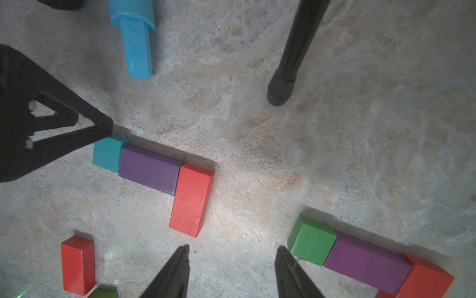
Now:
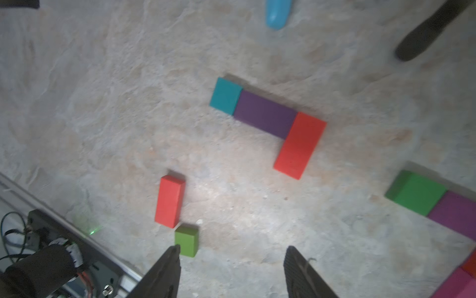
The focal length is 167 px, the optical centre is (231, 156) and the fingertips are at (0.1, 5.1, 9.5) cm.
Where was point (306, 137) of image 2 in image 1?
[195, 190]
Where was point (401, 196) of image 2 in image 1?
[296, 246]
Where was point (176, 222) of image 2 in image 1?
[88, 287]
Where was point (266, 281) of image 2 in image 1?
out of view
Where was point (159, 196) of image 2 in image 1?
[62, 261]
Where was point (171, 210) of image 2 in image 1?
[79, 276]
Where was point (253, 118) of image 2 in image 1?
[138, 176]
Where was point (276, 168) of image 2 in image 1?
[172, 226]
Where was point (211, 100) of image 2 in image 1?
[93, 159]
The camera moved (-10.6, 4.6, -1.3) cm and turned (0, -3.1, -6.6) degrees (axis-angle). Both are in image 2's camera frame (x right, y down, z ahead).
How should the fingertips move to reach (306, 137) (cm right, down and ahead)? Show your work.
In image 1: (195, 190)
Lens distortion: small
Without the rotation = (195, 190) rotated by (0, 3.1, 6.6) degrees = (201, 186)
Disparity in x = 201 - 306 = -105 px
Pixels from centre = 201 - 231 = -30 px
Depth = (focal length * move right - pixels from centre * move ahead) / disparity = (167 * (-10.6) - (-30) * (-1.3)) / (-105) = (-1770.2 - 39) / (-105) = -1809.2 / (-105) = 17.2 cm
Right of the camera ≈ 7.8 cm
Down from the camera ≈ -1.8 cm
From the fingertips = (right, down, depth) - fingertips = (7.8, -1.8, 17.2) - (0.1, 5.1, 9.5) = (7.7, -6.9, 7.7) cm
Between the fingers? no
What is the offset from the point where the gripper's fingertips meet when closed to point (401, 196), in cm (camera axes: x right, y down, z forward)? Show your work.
In image 1: (296, 246)
Lens distortion: small
Without the rotation = (296, 246) rotated by (0, 3.1, 6.6) degrees = (295, 255)
Disparity in x = 295 - 401 = -106 px
Pixels from centre = 295 - 231 = 64 px
Depth = (focal length * move right - pixels from centre * move ahead) / disparity = (167 * (-10.6) - 64 * (-1.3)) / (-106) = (-1770.2 - (-83.2)) / (-106) = -1687 / (-106) = 15.9 cm
Right of the camera ≈ 16.3 cm
Down from the camera ≈ 3.5 cm
From the fingertips = (right, down, depth) - fingertips = (16.3, 3.5, 15.9) - (0.1, 5.1, 9.5) = (16.2, -1.6, 6.4) cm
Between the fingers? no
